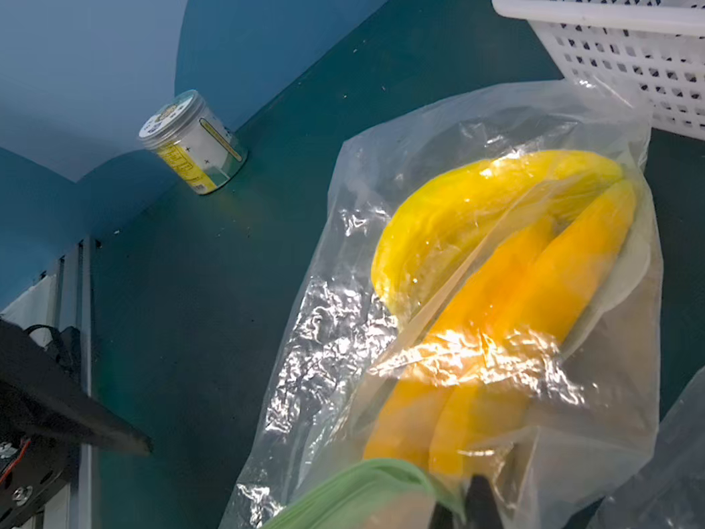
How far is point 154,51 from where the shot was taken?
66.6 cm

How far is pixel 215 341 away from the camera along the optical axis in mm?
420

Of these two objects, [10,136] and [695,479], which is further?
[10,136]

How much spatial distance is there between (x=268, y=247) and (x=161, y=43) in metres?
0.36

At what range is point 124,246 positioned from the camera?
66.3cm

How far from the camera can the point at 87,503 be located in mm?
379

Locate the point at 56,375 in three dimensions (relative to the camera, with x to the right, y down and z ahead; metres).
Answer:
(-0.136, 0.050, 0.254)

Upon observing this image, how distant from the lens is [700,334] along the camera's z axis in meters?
0.19

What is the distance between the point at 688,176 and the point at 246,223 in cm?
42.5

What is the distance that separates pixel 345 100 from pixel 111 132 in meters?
0.33

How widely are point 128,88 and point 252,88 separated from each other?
0.501 feet

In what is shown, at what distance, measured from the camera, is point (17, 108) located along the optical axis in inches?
25.65

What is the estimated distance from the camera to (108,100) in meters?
0.67

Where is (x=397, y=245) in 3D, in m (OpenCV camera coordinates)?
(0.027, -0.010, 0.253)

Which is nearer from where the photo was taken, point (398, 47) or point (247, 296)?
point (247, 296)

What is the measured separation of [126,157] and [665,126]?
2.214 feet

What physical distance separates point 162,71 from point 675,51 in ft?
2.11

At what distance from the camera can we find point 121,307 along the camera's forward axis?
55.8 cm

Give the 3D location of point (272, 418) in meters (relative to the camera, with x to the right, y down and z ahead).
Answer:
(-0.049, 0.094, 0.315)

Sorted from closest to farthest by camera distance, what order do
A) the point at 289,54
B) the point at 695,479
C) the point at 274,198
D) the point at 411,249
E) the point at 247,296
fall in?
the point at 695,479 → the point at 411,249 → the point at 247,296 → the point at 274,198 → the point at 289,54

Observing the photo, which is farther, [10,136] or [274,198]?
[10,136]

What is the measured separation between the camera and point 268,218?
0.50 metres

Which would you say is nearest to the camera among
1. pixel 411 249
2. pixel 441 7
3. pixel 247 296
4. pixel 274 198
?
pixel 411 249
